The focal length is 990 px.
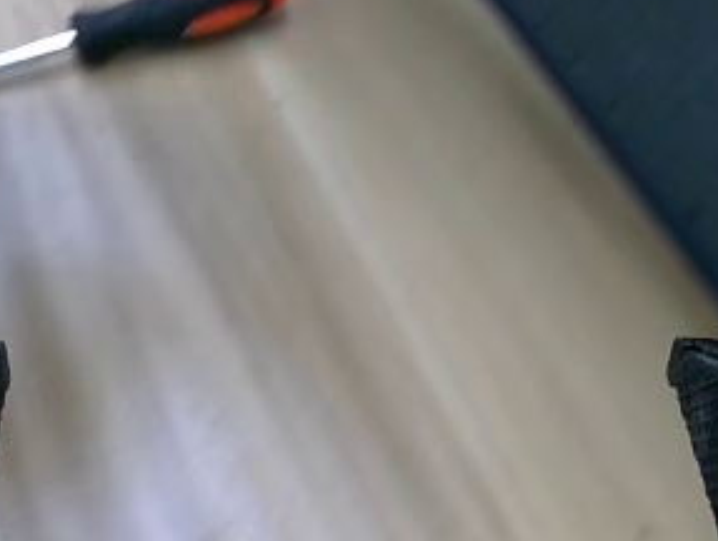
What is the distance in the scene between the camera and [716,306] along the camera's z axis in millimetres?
335

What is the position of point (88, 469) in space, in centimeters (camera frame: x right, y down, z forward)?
(-7.9, 5.8, 28.1)

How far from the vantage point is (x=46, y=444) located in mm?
284

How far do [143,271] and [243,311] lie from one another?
0.04 metres

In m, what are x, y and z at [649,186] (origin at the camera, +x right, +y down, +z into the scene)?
(0.097, -0.028, 0.348)

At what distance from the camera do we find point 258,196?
33.9 cm

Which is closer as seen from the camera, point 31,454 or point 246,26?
point 31,454

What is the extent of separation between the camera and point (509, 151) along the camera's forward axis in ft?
1.18

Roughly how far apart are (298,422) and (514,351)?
72mm

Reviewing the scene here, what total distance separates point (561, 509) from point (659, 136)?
0.421 ft

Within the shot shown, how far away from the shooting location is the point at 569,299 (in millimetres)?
329

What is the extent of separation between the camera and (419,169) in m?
0.35

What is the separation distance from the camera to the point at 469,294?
1.068ft

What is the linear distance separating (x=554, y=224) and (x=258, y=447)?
0.13 metres

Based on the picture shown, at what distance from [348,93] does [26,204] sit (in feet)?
0.41

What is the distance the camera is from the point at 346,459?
0.29 meters

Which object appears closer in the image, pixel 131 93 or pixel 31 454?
pixel 31 454

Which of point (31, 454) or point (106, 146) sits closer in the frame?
point (31, 454)

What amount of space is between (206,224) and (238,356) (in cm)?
5.2

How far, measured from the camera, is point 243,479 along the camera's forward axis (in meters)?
0.28

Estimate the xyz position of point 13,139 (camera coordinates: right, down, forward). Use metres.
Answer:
(-0.124, -0.047, 0.343)
